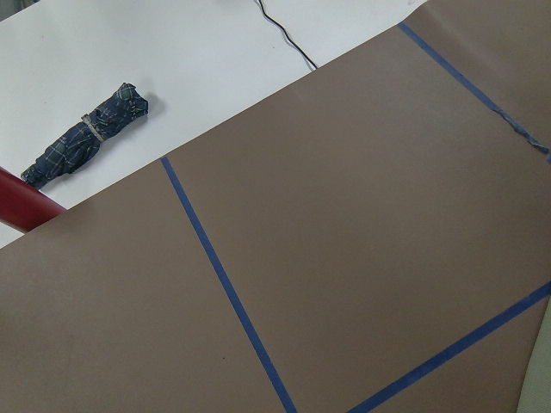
Operator: I need to know which is nearer the camera, the surface at column 216, row 165 or the surface at column 236, row 292.
Robot: The surface at column 236, row 292
Operator: Of the two, the surface at column 140, row 52 and the surface at column 374, row 182, which is closest to the camera?
Robot: The surface at column 374, row 182
Operator: Could you estimate how far the surface at column 68, row 292 is from the camera? A rough figure will do.
Robot: Approx. 0.50 m
